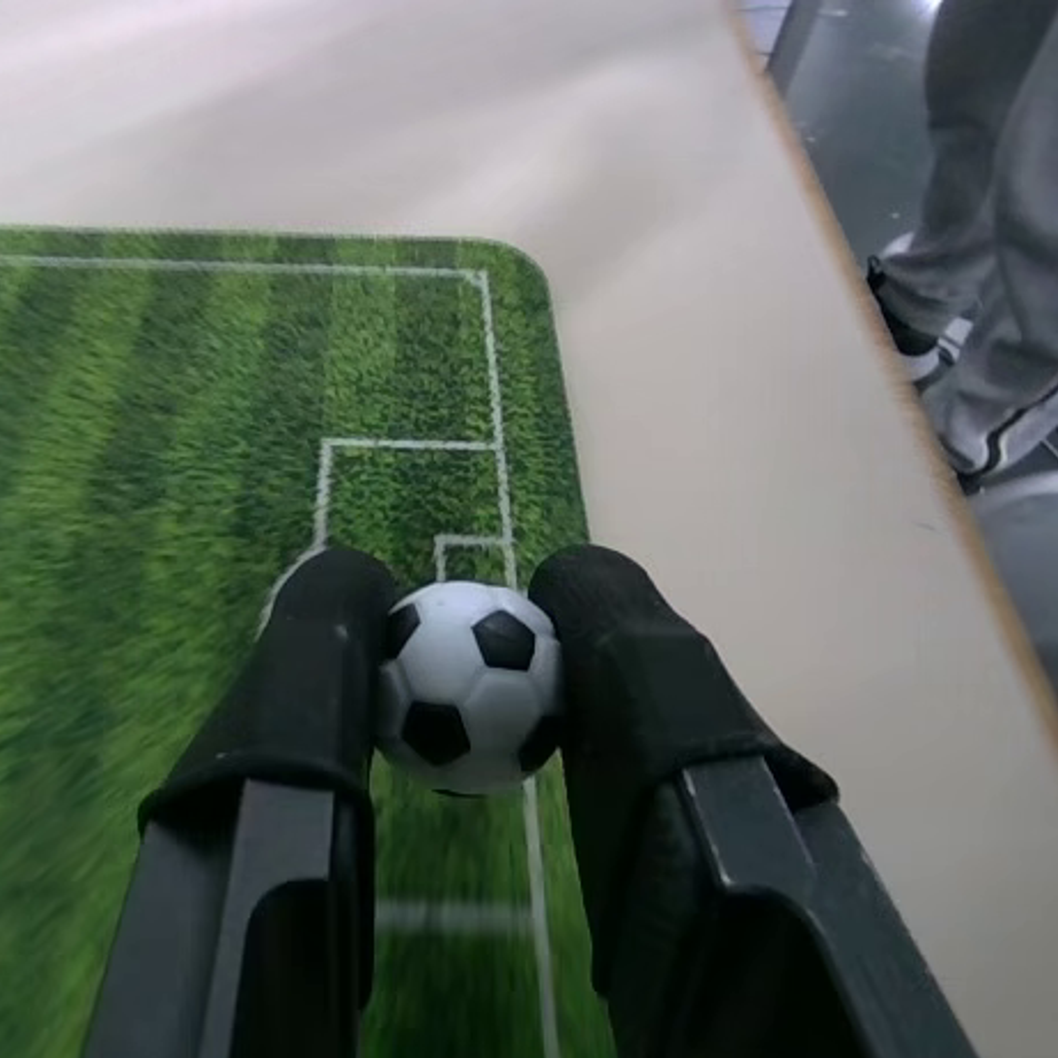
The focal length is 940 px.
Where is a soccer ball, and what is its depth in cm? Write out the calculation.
Pixel: (467, 680)
Edges: (466, 795), (474, 584)
Size in the image = sqrt((474 - 466)**2 + (795 - 584)**2) = 211 px
Actual size ~ 2.0 cm
Distance = focal length * actual size / size in the image = 940 * 2.0 / 211 = 8.9 cm
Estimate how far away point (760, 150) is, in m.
0.226
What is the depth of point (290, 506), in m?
0.155
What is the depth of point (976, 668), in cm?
13.9
